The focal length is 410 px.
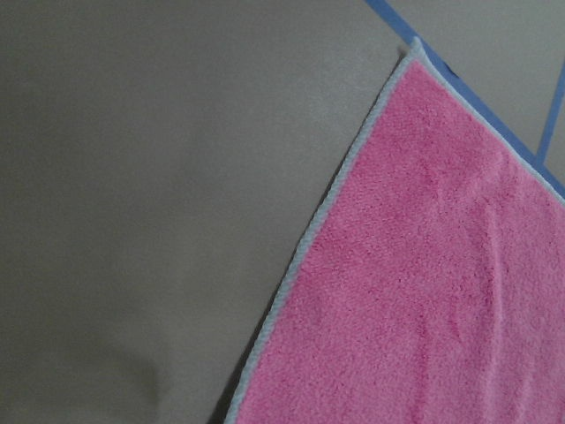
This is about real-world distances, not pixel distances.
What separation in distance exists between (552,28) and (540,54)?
0.027 m

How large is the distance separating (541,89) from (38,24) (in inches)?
11.93

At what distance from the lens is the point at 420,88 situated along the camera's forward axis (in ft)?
0.755

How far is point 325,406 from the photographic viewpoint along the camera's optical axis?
191 millimetres

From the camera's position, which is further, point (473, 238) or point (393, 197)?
point (473, 238)

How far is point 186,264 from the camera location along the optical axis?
169mm

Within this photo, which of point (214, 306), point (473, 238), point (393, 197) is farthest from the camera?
point (473, 238)

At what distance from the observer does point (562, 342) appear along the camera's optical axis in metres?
0.281

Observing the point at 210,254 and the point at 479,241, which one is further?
the point at 479,241

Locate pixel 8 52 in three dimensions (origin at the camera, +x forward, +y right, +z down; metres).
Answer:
(0.143, -0.096, -0.057)

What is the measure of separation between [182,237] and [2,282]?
6.3cm

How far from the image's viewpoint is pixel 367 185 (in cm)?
21.1

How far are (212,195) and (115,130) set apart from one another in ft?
0.150

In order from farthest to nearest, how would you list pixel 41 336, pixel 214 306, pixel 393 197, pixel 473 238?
pixel 473 238
pixel 393 197
pixel 214 306
pixel 41 336

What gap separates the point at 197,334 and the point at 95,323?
0.039 m

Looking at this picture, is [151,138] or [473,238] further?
[473,238]

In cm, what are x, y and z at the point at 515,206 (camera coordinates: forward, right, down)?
(26.4, 15.0, -0.5)

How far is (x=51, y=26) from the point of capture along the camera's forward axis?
0.149 meters

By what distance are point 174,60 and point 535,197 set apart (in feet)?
0.801

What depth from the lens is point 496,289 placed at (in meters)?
0.245

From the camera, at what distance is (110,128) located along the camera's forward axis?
0.517ft

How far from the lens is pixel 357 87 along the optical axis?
212 mm

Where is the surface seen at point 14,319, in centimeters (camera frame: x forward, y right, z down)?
(14.1, -9.3, 3.7)
